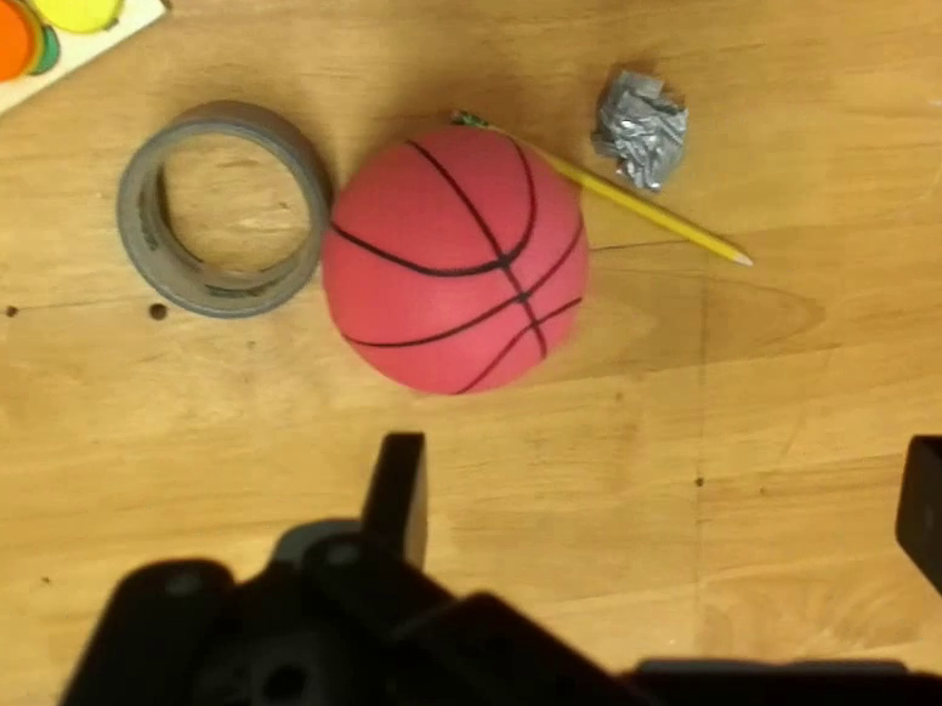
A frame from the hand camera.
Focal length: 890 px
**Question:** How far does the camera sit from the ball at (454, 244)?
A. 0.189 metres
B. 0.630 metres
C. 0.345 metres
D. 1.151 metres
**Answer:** C

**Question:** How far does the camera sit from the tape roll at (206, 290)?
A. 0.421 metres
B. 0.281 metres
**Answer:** A

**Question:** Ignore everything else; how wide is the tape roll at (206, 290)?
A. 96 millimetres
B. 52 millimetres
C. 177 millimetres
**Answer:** A

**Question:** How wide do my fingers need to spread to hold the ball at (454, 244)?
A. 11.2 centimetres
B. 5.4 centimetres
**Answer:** A

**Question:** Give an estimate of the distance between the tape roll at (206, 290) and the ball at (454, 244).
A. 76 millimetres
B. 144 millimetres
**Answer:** B

